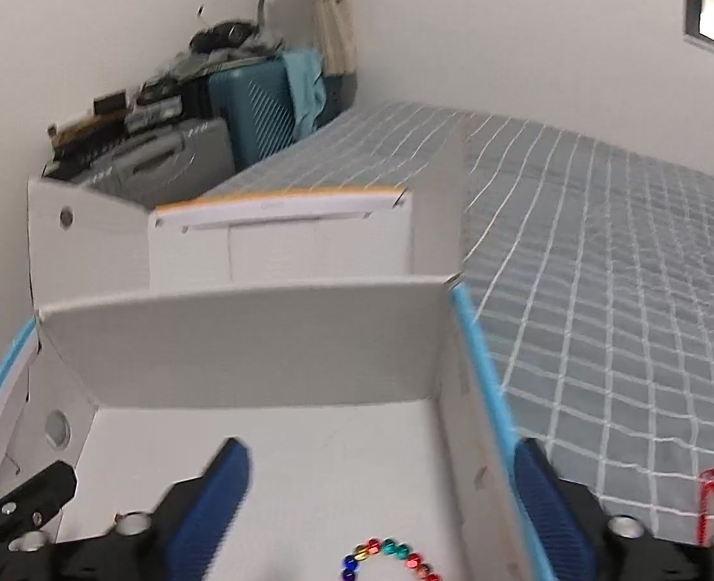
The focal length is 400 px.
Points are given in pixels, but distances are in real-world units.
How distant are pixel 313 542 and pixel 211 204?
406 millimetres

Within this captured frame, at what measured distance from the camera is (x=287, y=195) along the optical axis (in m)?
0.48

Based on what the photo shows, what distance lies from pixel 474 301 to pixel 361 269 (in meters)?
0.14

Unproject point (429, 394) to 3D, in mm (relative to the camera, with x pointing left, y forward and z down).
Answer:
(-59, 309, 84)

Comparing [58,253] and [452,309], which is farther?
[58,253]

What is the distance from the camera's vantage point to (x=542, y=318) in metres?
0.40

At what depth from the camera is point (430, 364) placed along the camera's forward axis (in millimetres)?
289

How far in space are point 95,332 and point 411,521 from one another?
27.5 centimetres

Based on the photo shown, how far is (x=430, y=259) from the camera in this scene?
1.143ft

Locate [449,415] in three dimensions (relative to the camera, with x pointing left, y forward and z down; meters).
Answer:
(-0.065, 0.265, 0.088)

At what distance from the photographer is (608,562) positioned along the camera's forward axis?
5.3 cm

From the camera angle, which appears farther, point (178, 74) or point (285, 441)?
point (178, 74)

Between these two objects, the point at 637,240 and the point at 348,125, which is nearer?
the point at 637,240

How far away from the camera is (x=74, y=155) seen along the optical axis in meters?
0.64

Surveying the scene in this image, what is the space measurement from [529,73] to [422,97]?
334mm

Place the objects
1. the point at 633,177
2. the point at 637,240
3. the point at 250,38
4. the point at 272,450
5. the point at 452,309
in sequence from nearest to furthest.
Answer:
the point at 452,309 → the point at 272,450 → the point at 637,240 → the point at 633,177 → the point at 250,38

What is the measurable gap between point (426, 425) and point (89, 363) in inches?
11.47

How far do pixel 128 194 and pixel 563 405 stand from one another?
2.587 feet

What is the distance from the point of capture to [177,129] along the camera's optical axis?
79.3 cm

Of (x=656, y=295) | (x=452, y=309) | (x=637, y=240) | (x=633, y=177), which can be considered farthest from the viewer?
(x=633, y=177)

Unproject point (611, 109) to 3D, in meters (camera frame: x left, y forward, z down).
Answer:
(-0.667, 0.831, -0.521)

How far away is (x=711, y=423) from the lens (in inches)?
9.97

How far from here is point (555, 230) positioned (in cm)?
58.9
